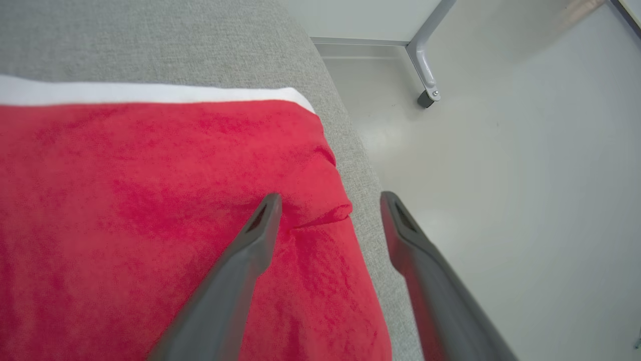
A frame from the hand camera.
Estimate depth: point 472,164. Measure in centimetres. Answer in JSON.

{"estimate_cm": 71}

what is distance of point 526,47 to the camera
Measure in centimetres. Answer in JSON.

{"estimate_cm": 104}

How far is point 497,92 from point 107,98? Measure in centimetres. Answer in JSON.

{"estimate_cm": 114}

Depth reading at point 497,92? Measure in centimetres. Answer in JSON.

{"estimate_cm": 91}

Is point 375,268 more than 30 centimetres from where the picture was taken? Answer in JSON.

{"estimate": false}

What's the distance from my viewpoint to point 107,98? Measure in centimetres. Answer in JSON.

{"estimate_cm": 14}

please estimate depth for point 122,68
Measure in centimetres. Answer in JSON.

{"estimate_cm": 15}

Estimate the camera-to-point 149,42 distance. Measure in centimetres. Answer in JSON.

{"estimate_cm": 16}

